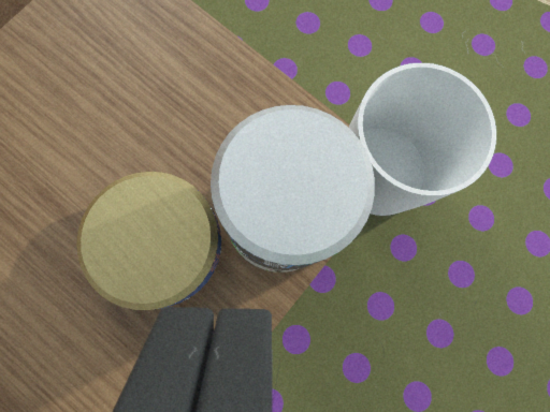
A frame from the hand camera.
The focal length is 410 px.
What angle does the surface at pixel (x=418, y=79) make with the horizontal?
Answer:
89 degrees
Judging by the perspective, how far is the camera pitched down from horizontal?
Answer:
79 degrees
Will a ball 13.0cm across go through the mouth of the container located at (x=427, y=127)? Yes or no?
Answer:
No
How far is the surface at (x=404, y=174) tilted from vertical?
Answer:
90 degrees
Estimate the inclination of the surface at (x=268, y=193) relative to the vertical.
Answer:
90 degrees
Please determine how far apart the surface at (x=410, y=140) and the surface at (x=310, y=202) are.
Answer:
15.2cm
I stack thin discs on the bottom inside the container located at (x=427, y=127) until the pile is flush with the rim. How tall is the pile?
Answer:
8.1cm
